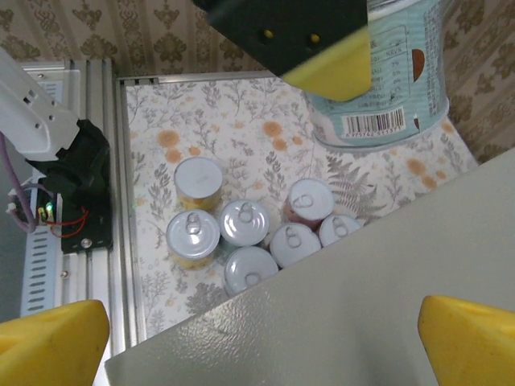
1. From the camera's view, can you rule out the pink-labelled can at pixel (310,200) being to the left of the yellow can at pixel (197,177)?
Yes
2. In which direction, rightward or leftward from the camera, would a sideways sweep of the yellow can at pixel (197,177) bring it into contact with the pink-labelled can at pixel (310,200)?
Rightward
